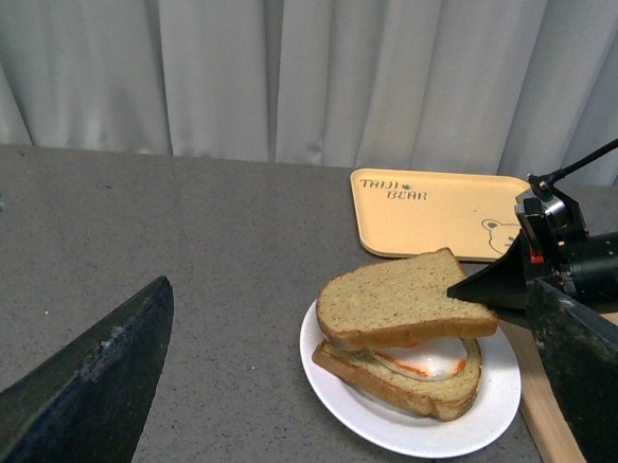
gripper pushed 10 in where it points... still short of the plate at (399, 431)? no
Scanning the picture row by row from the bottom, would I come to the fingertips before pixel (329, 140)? yes
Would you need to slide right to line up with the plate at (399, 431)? yes
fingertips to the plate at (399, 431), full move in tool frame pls 2.4 in right, 9.5 in down, 4.7 in forward
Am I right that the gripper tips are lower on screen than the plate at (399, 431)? no
